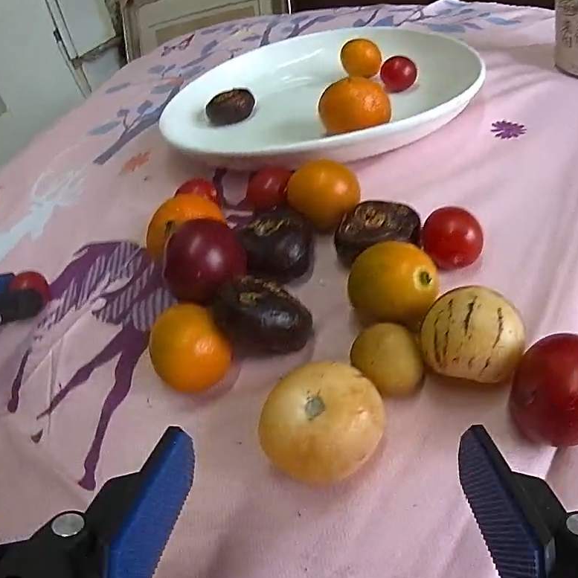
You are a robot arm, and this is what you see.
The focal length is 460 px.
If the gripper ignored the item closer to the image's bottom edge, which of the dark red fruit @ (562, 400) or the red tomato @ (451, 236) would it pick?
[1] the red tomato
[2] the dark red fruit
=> 1
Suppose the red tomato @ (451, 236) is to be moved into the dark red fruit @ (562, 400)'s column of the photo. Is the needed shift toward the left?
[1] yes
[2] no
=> 2
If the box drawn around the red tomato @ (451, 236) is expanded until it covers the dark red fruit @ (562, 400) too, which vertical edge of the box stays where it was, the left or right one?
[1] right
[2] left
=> 2
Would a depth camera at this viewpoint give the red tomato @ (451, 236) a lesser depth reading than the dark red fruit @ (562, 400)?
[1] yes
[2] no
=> 2
